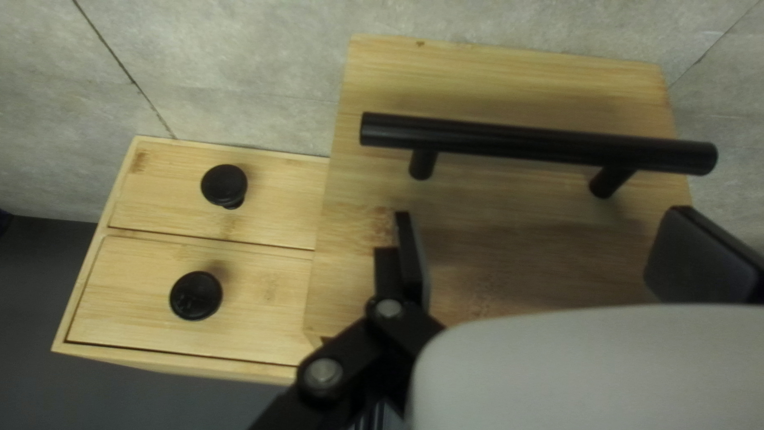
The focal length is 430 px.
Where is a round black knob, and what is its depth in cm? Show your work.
Location: (224, 181)
Endpoints: (201, 179), (245, 191)
Size in the image = √((245 − 201)² + (191 − 179)²) = 46 px
Real size ≈ 3.1 cm
Distance from the camera = focal length × real size / size in the image = 430 × 3.1 / 46 = 29.0 cm
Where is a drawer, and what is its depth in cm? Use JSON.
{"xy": [163, 205], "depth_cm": 30.5}
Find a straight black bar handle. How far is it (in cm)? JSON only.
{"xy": [627, 154], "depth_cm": 15.5}
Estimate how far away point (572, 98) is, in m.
0.200
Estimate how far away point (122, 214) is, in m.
0.301
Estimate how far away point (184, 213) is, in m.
0.304
